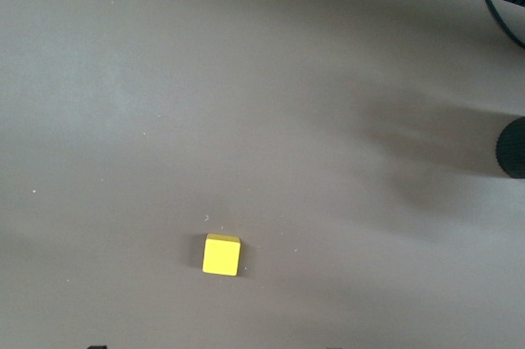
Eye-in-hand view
For my lab report, what is the width of the block at 220,255? 2.1 inches
Compute the depth of the block at 220,255 in camera coordinates. 21.4 inches
